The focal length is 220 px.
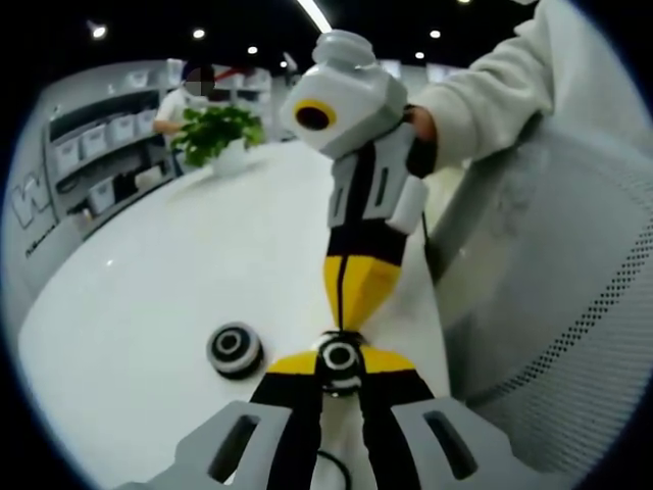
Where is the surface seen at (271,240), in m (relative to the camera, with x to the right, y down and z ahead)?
(-0.084, -0.014, 0.281)

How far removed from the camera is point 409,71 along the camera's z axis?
3535mm

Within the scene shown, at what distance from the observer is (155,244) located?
12.26 inches

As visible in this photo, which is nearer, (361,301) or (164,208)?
(361,301)

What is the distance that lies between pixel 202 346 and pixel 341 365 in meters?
0.121

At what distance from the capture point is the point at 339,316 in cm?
13.8

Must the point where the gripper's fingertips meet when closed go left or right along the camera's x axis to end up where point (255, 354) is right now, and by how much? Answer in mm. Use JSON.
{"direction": "left", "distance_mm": 57}

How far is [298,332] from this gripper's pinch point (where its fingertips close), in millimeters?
56

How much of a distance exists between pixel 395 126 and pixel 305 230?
0.662 feet

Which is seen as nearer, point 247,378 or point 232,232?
point 247,378

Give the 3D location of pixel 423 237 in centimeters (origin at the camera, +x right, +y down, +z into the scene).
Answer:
(11.5, -1.8, 26.4)

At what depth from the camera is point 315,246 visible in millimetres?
261

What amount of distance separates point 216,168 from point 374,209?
31.06 inches

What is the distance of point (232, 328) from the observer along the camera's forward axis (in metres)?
0.141

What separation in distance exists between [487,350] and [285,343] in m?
0.159

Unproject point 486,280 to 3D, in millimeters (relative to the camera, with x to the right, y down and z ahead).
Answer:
(133, 26, 156)

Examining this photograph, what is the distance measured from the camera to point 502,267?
142 millimetres

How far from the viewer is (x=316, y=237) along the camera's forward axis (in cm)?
27.9

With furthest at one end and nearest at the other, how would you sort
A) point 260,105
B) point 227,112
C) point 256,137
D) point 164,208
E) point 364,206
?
1. point 260,105
2. point 256,137
3. point 227,112
4. point 164,208
5. point 364,206

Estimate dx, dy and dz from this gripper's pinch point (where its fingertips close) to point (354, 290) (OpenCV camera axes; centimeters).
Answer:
(0.8, -3.5, 1.3)

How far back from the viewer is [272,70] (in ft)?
11.904

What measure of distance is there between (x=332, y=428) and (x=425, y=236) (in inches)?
9.33

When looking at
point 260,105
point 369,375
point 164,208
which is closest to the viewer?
point 369,375

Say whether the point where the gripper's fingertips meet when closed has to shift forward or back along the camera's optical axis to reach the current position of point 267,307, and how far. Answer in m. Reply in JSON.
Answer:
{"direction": "forward", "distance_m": 0.068}

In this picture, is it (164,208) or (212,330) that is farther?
(164,208)

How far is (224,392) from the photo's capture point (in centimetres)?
11.4

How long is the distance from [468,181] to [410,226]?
0.158m
